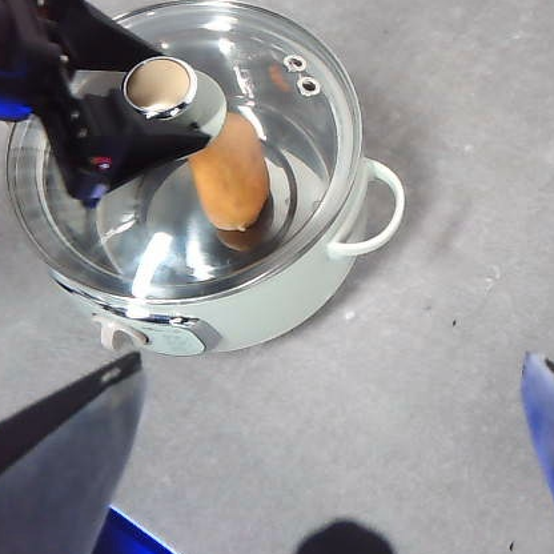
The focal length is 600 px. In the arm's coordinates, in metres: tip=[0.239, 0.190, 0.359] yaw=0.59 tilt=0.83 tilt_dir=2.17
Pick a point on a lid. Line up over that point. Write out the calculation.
Lid: at (286, 133)
Where the gripper would land: (333, 493)
Offset right in the image ≈ -0.042 m
Offset up in the image ≈ 0.261 m
Image right, in the arm's axes = (cos(yaw), sin(yaw)) = (cos(0.59), sin(0.59)) = (0.831, 0.556)
Image up, in the arm's axes = (-sin(yaw), cos(yaw)) = (-0.556, 0.831)
Move = offset right * image right + offset up * image up = -0.042 * (0.831, 0.556) + 0.261 * (-0.556, 0.831) = (-0.180, 0.194) m
Target = tip + move = (0.239, 0.190) + (-0.180, 0.194) = (0.059, 0.384) m
Length of the move = sqrt((-0.180)^2 + 0.194^2) = 0.265 m
Already lined up (within 0.02 m)? 0.265 >= 0.02, so no
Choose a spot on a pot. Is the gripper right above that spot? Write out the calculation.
Pot: at (286, 306)
Where the gripper would land: (333, 493)
Offset right in the image ≈ -0.035 m
Offset up in the image ≈ 0.115 m
Image right, in the arm's axes = (cos(yaw), sin(yaw)) = (cos(0.59), sin(0.59)) = (0.831, 0.556)
Image up, in the arm's axes = (-sin(yaw), cos(yaw)) = (-0.556, 0.831)
Move = offset right * image right + offset up * image up = -0.035 * (0.831, 0.556) + 0.115 * (-0.556, 0.831) = (-0.093, 0.076) m
Target = tip + move = (0.239, 0.190) + (-0.093, 0.076) = (0.146, 0.266) m
Length of the move = sqrt((-0.093)^2 + 0.076^2) = 0.120 m
Lined up (within 0.02 m)? 0.120 >= 0.02, so no
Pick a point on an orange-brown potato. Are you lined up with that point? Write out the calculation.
Orange-brown potato: at (232, 179)
Where the gripper would land: (333, 493)
Offset right in the image ≈ -0.076 m
Offset up in the image ≈ 0.199 m
Image right, in the arm's axes = (cos(yaw), sin(yaw)) = (cos(0.59), sin(0.59)) = (0.831, 0.556)
Image up, in the arm's axes = (-sin(yaw), cos(yaw)) = (-0.556, 0.831)
Move = offset right * image right + offset up * image up = -0.076 * (0.831, 0.556) + 0.199 * (-0.556, 0.831) = (-0.174, 0.123) m
Target = tip + move = (0.239, 0.190) + (-0.174, 0.123) = (0.065, 0.313) m
Length of the move = sqrt((-0.174)^2 + 0.123^2) = 0.213 m
Lined up (within 0.02 m)? 0.213 >= 0.02, so no
